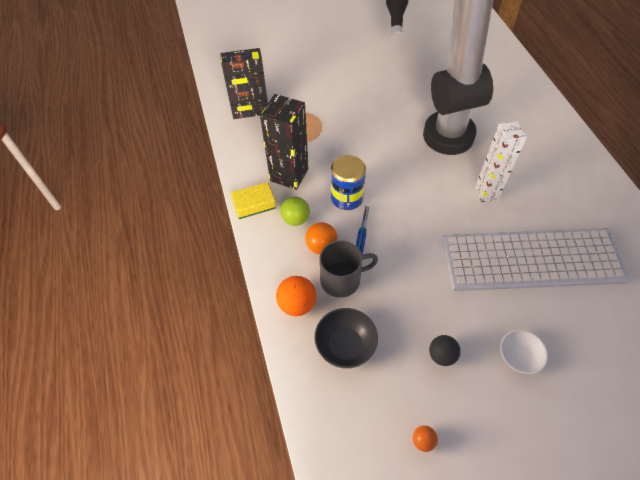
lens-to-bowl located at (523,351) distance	980 mm
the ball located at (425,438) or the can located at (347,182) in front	The ball
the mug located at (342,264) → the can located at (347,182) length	172 mm
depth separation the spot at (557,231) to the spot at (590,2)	1736 mm
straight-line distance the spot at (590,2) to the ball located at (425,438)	2891 mm
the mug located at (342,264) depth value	1089 mm
